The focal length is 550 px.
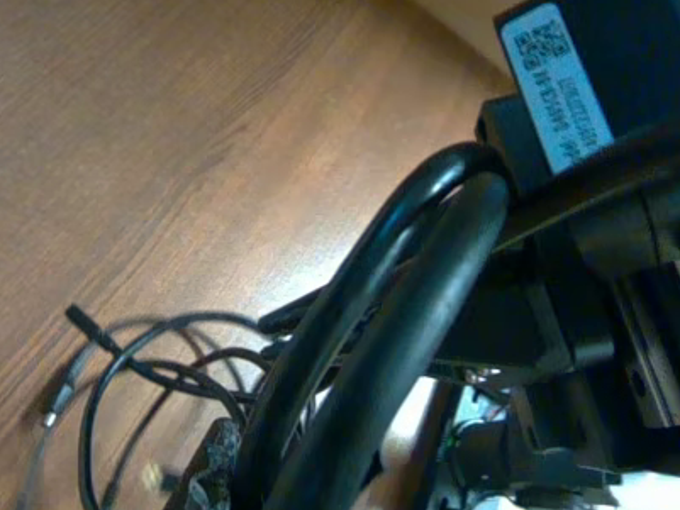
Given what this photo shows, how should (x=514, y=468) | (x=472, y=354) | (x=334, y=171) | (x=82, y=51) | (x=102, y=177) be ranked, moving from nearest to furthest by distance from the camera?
(x=472, y=354)
(x=514, y=468)
(x=102, y=177)
(x=82, y=51)
(x=334, y=171)

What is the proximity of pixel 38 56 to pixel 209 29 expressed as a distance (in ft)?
0.626

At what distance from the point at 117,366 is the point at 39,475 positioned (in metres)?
0.095

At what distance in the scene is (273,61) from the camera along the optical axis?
62.8 centimetres

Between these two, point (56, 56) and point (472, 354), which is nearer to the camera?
point (472, 354)

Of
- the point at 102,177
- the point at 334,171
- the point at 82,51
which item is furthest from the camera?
the point at 334,171

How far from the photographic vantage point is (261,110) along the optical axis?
592 mm

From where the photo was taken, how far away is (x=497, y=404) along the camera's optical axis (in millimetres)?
551

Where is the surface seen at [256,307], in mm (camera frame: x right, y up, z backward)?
(-78, -48, -504)

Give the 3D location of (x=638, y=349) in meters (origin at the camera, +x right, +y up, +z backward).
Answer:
(0.070, -0.023, -0.141)

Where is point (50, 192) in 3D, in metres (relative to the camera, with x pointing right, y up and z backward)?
(-0.249, 0.054, -0.444)

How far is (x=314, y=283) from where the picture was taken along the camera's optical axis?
54.4cm

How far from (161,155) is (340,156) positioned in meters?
0.204

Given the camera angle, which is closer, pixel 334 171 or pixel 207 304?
pixel 207 304

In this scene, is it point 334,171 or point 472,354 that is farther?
point 334,171

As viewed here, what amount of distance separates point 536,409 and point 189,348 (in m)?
0.343

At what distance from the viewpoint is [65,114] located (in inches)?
18.77

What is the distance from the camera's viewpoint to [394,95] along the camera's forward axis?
2.318ft

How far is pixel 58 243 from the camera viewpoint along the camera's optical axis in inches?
17.03

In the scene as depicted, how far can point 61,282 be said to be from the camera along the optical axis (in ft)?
1.387

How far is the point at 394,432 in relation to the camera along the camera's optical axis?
527 mm

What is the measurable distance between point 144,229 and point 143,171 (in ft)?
0.195

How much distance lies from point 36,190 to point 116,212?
2.70 inches
